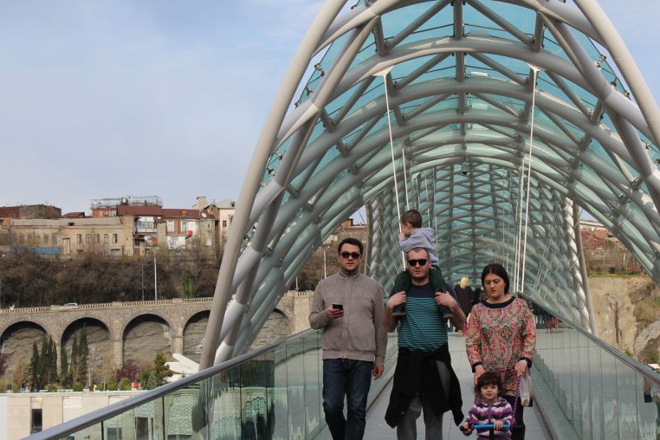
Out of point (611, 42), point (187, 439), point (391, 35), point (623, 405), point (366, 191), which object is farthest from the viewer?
point (366, 191)

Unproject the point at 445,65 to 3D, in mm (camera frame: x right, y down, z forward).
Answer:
(3005, -4016, 26815)

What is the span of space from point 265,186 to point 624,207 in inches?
504

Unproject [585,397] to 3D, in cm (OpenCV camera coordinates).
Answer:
(222, 154, 888)

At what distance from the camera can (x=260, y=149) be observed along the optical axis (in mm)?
19924

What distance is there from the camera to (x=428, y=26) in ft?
77.2

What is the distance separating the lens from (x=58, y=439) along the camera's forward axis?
385 centimetres

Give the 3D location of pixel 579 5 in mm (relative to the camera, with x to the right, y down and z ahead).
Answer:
(4355, -3736, 17944)

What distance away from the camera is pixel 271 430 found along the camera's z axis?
25.6 ft

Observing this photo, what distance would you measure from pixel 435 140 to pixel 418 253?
2785 cm

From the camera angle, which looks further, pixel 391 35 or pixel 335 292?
pixel 391 35

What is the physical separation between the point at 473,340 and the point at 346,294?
124cm

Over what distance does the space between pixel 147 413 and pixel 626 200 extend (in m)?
27.1

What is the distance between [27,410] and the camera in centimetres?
6038

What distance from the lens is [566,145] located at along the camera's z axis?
29626 millimetres

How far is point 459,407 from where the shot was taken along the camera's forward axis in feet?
26.8

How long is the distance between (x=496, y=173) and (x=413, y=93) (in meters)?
22.7

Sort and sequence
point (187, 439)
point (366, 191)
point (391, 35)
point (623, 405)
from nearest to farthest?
point (187, 439) < point (623, 405) < point (391, 35) < point (366, 191)

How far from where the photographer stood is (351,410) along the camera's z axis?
828 centimetres

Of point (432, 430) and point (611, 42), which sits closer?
point (432, 430)

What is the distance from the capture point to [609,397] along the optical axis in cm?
732

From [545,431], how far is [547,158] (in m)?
24.1
